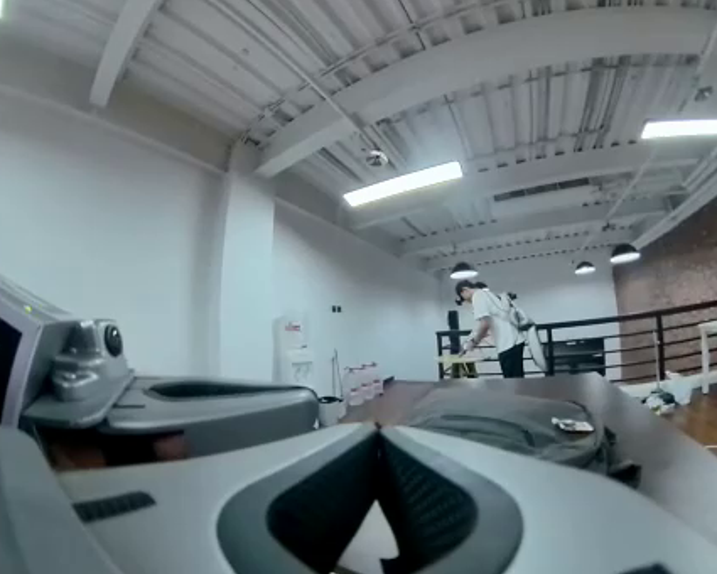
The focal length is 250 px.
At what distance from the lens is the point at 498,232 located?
4.598m

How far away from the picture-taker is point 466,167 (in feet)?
9.991

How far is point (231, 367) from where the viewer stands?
2.120 metres

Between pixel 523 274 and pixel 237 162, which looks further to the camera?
pixel 523 274

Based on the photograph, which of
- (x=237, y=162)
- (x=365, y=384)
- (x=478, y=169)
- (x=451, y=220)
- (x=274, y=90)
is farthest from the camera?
(x=451, y=220)

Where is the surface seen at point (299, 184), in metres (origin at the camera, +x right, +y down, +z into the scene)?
(-0.808, -1.374, 3.263)

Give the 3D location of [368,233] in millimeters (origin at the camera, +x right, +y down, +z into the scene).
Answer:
(183, -998, 4672)

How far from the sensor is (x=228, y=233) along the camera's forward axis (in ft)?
7.300

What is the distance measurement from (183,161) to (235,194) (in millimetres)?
635

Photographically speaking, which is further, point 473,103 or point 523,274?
point 523,274

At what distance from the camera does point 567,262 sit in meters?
4.570

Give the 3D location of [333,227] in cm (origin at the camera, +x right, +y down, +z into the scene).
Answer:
(-40.0, -93.4, 388.8)

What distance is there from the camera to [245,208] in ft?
7.868

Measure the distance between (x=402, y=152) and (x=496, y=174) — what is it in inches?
53.56

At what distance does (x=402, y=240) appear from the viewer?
5.697 metres

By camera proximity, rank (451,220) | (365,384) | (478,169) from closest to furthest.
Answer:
(478,169) → (365,384) → (451,220)

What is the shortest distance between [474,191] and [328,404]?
10.865ft

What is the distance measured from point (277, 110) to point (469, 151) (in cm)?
220.9

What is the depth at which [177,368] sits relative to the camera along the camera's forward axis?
6.275ft

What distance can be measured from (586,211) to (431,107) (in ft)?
13.044

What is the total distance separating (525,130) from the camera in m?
2.231

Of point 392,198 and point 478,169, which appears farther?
point 392,198

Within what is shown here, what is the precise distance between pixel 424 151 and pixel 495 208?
152.5 cm
